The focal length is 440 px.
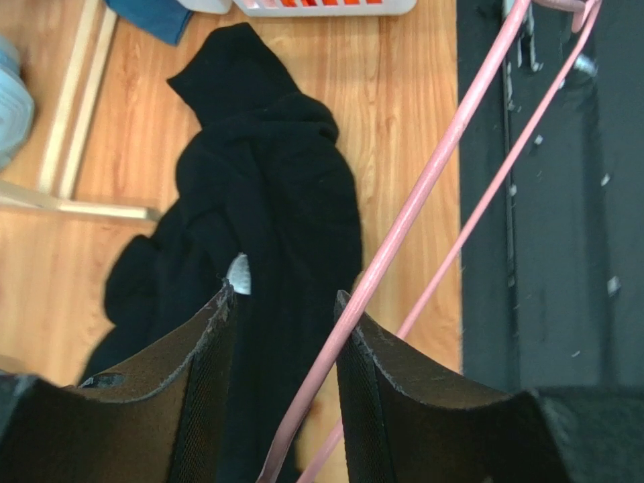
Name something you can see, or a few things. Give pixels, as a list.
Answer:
- hanger wire (411, 200)

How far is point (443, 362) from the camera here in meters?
0.350

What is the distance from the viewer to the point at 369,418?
0.086 metres

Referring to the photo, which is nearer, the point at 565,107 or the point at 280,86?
the point at 565,107

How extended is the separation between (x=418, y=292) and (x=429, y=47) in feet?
0.725

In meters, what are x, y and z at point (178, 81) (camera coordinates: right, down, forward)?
(-0.148, -0.165, 0.440)

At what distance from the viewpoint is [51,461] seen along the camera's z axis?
0.037m

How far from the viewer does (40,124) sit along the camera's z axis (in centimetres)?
53.8

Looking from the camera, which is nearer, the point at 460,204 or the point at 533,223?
the point at 533,223

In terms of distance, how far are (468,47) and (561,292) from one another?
0.228 metres

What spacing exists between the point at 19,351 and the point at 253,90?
15.87 inches

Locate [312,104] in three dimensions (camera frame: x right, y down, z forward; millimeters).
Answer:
(-9, -113, 363)

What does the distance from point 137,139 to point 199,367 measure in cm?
46.5

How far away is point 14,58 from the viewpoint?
52.5 centimetres

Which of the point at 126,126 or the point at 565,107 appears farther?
the point at 126,126

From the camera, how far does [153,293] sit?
1.329 feet

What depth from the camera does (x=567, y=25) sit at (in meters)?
0.368

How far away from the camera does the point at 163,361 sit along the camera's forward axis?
82mm
